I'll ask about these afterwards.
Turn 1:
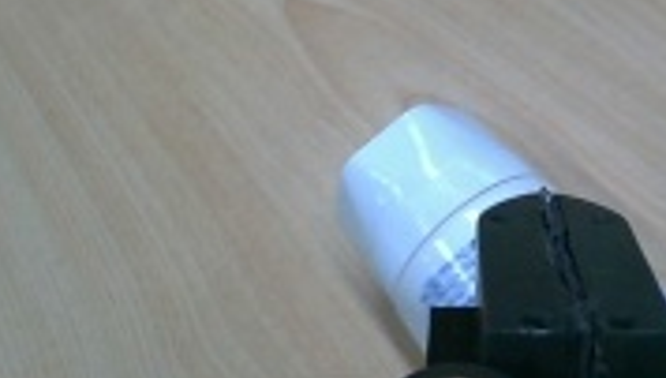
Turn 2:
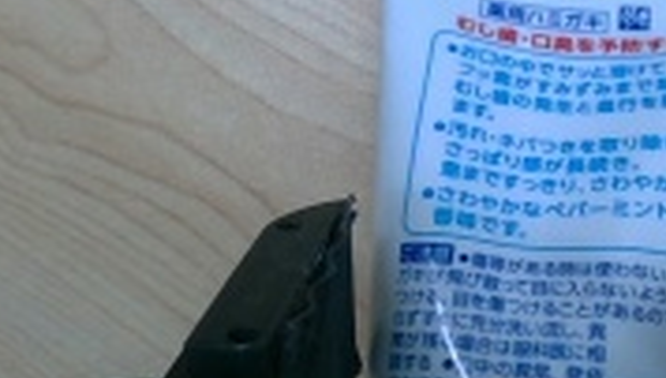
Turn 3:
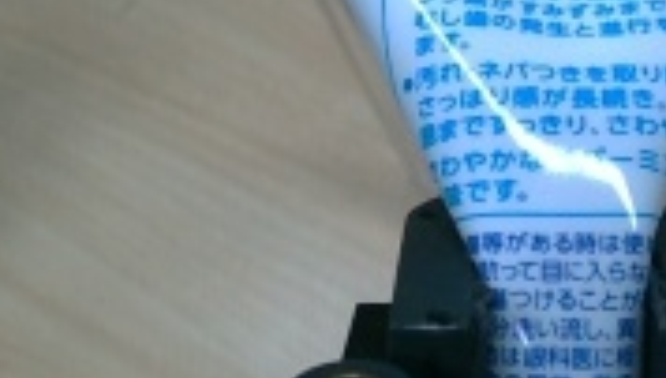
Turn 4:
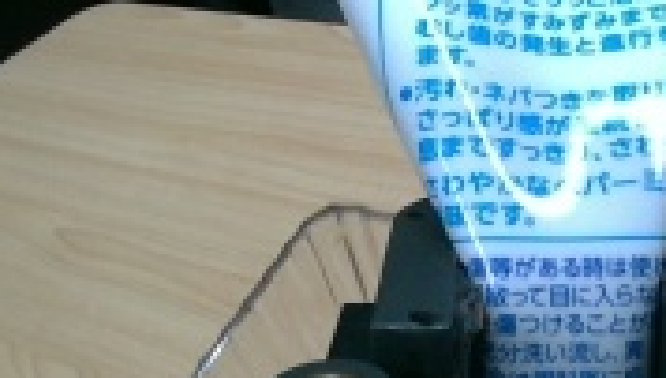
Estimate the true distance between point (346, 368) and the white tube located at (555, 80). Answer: Point (346, 368) and the white tube located at (555, 80) sit about 40 mm from each other.
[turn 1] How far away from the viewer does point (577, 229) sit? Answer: The distance from the camera to point (577, 229) comes out to 94 mm.
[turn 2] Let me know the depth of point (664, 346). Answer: Point (664, 346) lies at roughly 94 mm from the camera.
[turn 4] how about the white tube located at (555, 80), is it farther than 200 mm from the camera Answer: No
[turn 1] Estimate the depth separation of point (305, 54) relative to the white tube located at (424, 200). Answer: Along the optical axis, point (305, 54) lies beyond the white tube located at (424, 200) by 81 mm.
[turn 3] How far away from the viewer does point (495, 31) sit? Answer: The camera is separated from point (495, 31) by 96 mm.
